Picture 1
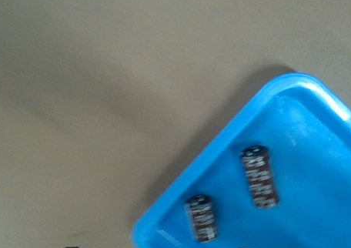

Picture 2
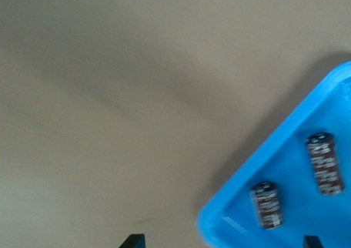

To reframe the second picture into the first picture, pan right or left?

right

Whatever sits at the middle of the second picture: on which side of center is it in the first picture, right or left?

left

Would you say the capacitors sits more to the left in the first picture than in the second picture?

yes

